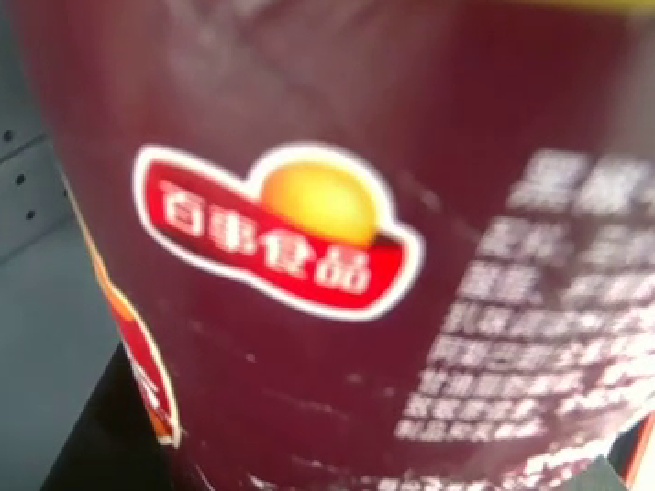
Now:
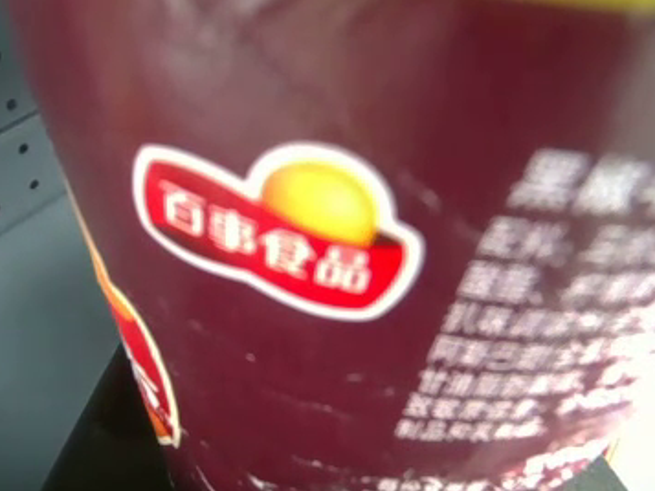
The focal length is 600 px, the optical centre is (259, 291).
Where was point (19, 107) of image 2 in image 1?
[15, 138]
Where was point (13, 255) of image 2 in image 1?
[9, 288]
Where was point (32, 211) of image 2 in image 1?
[28, 242]
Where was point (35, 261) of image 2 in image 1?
[32, 294]
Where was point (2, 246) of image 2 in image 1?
out of view
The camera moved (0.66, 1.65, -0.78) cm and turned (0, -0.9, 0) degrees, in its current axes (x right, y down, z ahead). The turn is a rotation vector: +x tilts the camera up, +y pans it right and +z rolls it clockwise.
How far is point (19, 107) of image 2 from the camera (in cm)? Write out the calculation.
Match in image 1: (15, 138)
Lens distortion: small
Corrected for the turn = (15, 138) rotated by (0, 0.9, 0) degrees = (26, 139)
Shift in y = 139 − 107 = 32 px
Pixels from centre = 139 − 291 = -152 px
Depth = (focal length × move down − pixels from centre × move ahead) / shift = (600 × 1.65 − (-152) × (-0.78)) / 32 = (990 − 118.56) / 32 = 871.44 / 32 = 27.2 cm
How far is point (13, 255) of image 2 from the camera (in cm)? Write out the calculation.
Match in image 1: (9, 288)
Lens distortion: small
Corrected for the turn = (9, 288) rotated by (0, 0.9, 0) degrees = (20, 288)
Shift in y = 288 − 255 = 33 px
Pixels from centre = 288 − 291 = -3 px
Depth = (focal length × move down − pixels from centre × move ahead) / shift = (600 × 1.65 − (-3) × (-0.78)) / 33 = (990 − 2.34) / 33 = 987.66 / 33 = 29.9 cm
